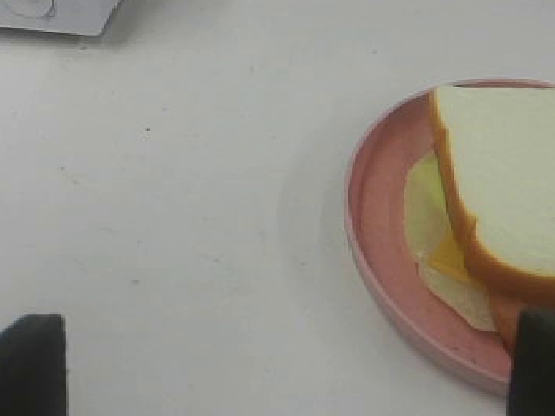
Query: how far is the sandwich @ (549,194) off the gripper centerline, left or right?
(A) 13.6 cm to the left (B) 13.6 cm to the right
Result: (B)
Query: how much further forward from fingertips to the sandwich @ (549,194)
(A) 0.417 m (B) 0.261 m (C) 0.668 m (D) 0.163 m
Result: (B)
